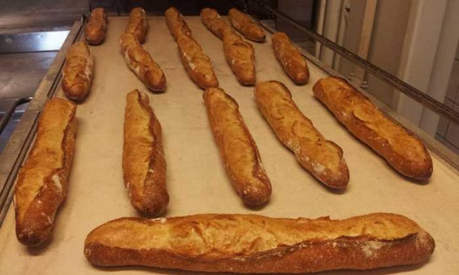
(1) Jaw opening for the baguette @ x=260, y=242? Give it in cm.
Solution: 8.0
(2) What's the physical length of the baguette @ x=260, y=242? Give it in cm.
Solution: 49.5
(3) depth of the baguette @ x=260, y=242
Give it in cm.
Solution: 94.4
